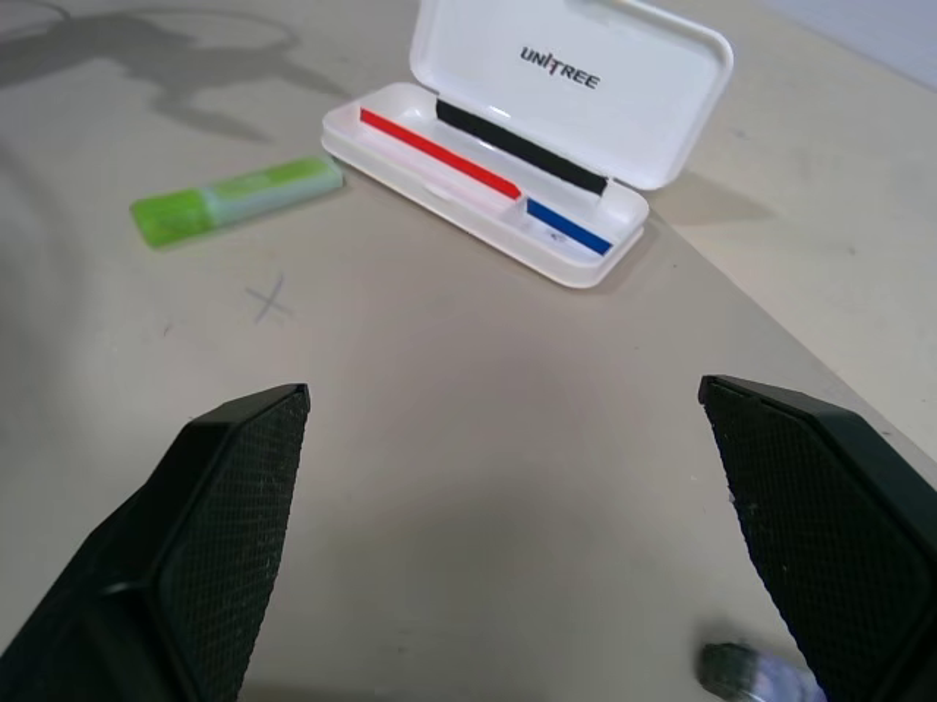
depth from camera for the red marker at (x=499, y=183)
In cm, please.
Approximately 32 centimeters.
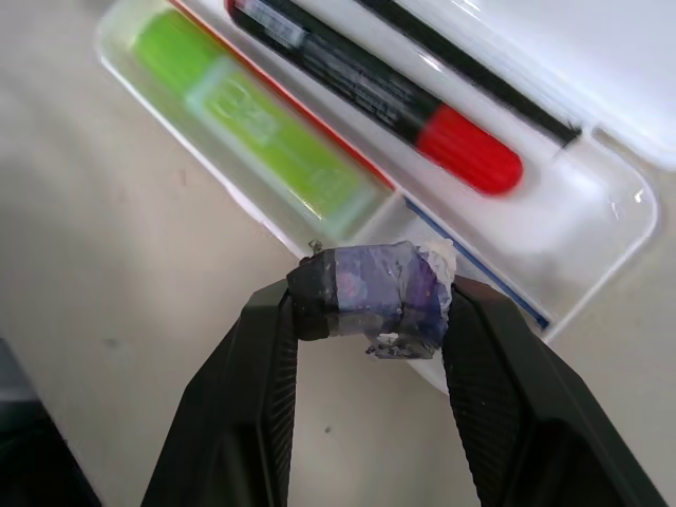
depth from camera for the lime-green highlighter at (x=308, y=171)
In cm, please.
Approximately 13 centimeters.
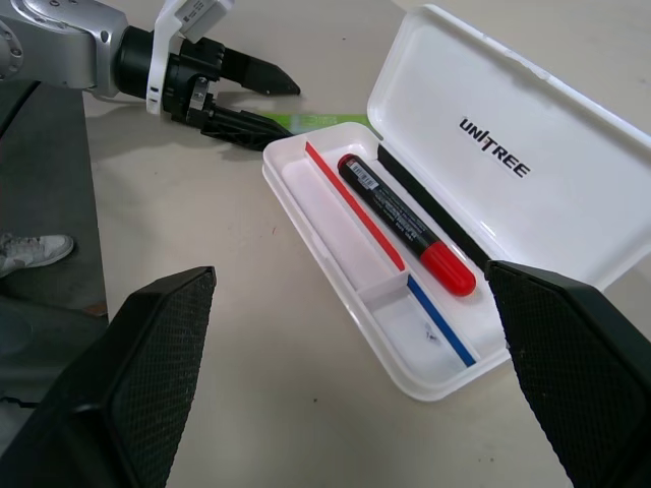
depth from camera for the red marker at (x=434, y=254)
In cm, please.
Approximately 23 centimeters.
